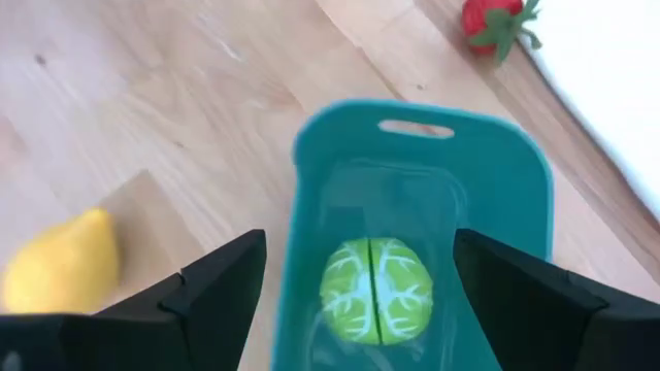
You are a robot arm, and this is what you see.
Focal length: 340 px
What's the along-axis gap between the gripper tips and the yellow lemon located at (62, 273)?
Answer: The yellow lemon located at (62, 273): 1.1 in.
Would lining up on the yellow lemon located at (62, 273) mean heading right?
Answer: No
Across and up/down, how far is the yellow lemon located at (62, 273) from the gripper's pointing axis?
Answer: It's 5.1 in to the left and 1.2 in down.
